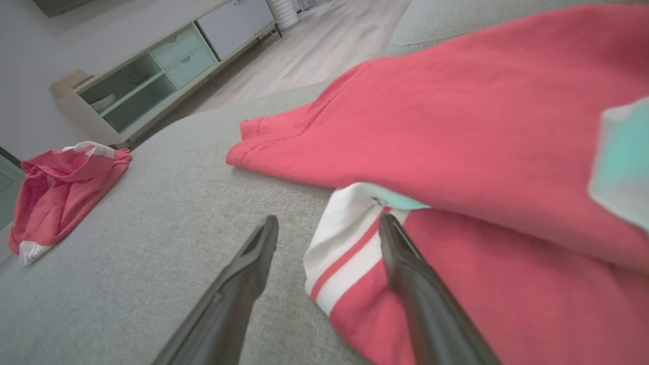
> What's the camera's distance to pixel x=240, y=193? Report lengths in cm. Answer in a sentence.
Pixel x=240, y=193 sits 17 centimeters from the camera.
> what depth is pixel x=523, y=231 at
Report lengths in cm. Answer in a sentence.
Pixel x=523, y=231 lies at roughly 7 centimeters from the camera.
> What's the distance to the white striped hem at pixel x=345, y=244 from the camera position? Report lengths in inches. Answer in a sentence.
The depth of the white striped hem at pixel x=345, y=244 is 4 inches.
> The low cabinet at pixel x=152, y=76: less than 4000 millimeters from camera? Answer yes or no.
Yes.
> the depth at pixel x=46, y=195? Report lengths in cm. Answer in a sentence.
In camera coordinates, pixel x=46, y=195 has a depth of 27 centimeters.
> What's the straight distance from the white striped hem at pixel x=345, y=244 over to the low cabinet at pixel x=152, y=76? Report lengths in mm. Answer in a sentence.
The white striped hem at pixel x=345, y=244 and the low cabinet at pixel x=152, y=76 sit about 2194 millimeters from each other.
